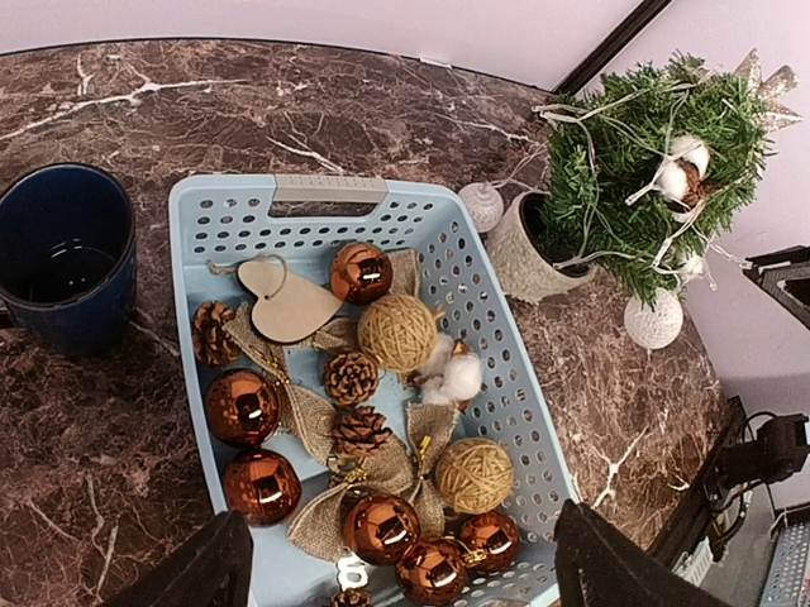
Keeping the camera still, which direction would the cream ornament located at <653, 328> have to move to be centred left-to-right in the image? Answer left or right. left
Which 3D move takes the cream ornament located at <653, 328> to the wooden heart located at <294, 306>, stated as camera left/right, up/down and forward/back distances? left: 10.5 inches, up: 0.7 inches, back: 0.0 inches
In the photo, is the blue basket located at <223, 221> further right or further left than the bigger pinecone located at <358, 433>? left
